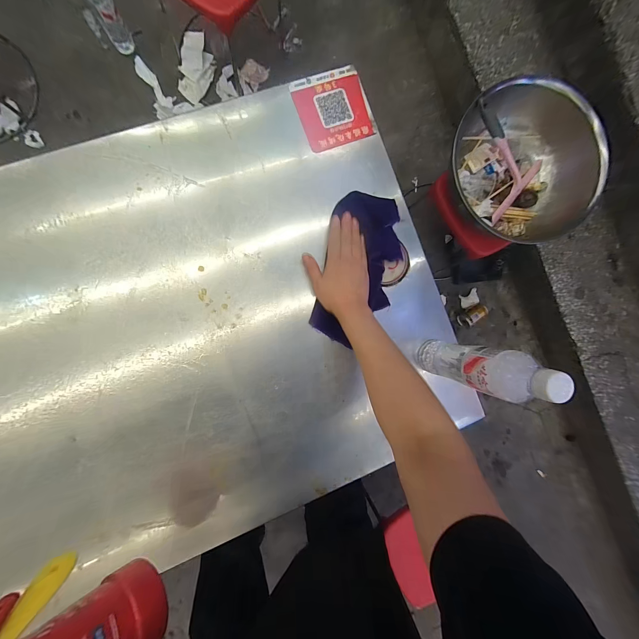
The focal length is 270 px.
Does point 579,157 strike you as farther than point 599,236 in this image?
No

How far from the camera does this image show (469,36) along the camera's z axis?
0.816m

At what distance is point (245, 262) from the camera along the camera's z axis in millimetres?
454

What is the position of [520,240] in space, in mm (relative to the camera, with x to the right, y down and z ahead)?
(514, -203, 689)

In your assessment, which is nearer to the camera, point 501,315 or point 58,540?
point 58,540

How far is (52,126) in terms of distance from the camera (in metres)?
0.854

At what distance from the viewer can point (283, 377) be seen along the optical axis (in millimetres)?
461

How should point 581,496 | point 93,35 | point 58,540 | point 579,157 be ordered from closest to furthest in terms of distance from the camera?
point 58,540 → point 579,157 → point 93,35 → point 581,496

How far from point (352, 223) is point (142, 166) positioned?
0.352 m

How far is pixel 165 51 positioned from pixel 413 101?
832 mm

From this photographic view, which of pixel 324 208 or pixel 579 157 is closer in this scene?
pixel 324 208

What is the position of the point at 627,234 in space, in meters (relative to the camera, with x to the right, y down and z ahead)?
(0.977, -0.271, 0.852)

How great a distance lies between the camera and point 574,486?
1.022m

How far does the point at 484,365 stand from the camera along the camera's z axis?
336mm

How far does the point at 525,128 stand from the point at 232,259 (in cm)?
80.6

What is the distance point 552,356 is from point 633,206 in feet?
1.681

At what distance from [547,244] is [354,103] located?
79.4cm

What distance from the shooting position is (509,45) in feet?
2.727

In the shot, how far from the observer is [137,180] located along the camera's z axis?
43.1cm

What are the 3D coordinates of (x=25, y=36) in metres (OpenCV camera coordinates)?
(-0.884, -0.851, 0.809)

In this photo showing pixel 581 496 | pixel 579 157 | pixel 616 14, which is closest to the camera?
pixel 579 157

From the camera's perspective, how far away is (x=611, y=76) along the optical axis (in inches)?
29.49

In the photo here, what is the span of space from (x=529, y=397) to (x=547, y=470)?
1.126m
